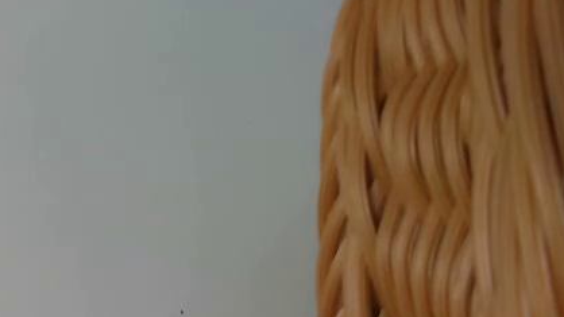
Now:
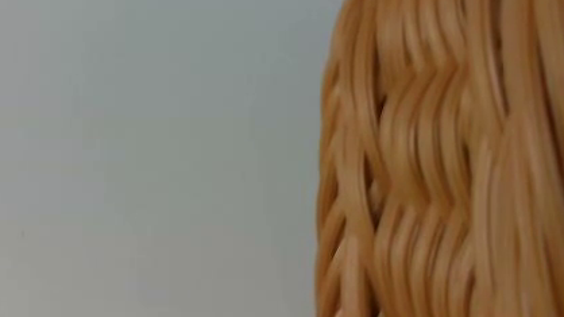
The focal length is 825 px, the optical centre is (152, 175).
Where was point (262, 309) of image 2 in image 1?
[182, 98]
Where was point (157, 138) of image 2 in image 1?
out of view
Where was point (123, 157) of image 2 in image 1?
out of view
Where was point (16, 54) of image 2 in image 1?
out of view
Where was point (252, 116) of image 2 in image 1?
out of view
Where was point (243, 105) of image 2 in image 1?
out of view
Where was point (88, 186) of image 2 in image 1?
out of view
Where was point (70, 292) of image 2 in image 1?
out of view
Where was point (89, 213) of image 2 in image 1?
out of view
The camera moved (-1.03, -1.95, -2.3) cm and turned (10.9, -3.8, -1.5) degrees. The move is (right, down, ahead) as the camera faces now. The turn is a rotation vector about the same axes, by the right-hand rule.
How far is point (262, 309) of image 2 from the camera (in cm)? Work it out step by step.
In image 1: (182, 98)
Lens distortion: small
Without the rotation = (182, 98) rotated by (-10.9, 3.8, 1.5) degrees = (237, 257)
Shift in y = 257 - 309 = -52 px
Pixels from centre = 257 - 175 = 82 px
Depth = (focal length · move down - pixels from centre · move ahead) / shift = (825 · (-1.95) - 82 · (-2.3)) / (-52) = (-1608.75 - (-188.6)) / (-52) = -1420.15 / (-52) = 27.3 cm
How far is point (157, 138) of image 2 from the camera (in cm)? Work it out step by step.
In image 1: out of view, so can't triangulate
Estimated depth ≈ 27.4 cm
